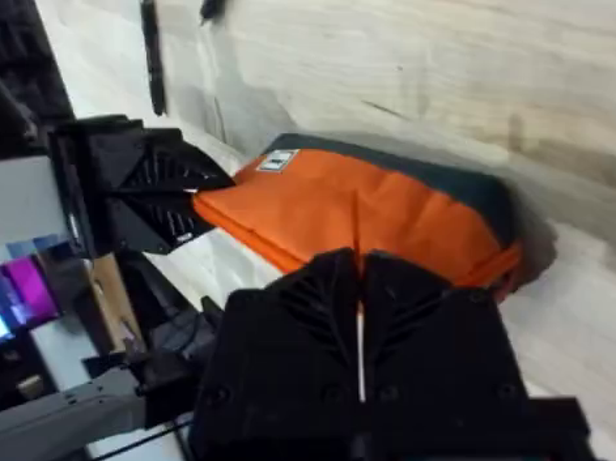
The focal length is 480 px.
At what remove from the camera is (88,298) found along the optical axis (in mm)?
3032

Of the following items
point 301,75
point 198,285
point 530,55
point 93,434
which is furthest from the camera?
point 198,285

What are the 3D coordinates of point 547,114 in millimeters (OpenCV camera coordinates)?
(106, -52, 202)

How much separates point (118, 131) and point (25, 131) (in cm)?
9.0

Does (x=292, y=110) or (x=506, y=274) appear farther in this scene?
(x=292, y=110)

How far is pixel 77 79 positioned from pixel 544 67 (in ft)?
2.622

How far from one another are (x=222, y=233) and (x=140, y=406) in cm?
21.8

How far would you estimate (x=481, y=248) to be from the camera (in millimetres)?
213

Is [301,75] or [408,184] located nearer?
[408,184]

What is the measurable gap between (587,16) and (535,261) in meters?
0.119

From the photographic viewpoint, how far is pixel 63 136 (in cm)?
35.0

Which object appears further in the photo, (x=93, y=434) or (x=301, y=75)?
(x=93, y=434)

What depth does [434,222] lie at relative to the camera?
0.717 feet

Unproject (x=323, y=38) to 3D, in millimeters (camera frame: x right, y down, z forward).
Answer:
(10, -121, 300)

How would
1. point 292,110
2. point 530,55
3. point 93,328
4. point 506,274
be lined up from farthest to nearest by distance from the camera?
point 93,328 > point 292,110 > point 506,274 > point 530,55

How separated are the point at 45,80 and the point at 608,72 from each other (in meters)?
4.561

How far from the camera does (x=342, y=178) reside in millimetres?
269

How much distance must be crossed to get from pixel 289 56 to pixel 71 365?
10.482 feet

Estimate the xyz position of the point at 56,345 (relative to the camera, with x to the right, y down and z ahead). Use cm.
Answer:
(-152.9, 70.7, 311.3)

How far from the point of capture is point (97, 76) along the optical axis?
0.725m

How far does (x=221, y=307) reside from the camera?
70.8cm

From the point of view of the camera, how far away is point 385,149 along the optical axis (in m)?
0.296

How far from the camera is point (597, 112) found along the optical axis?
0.605ft
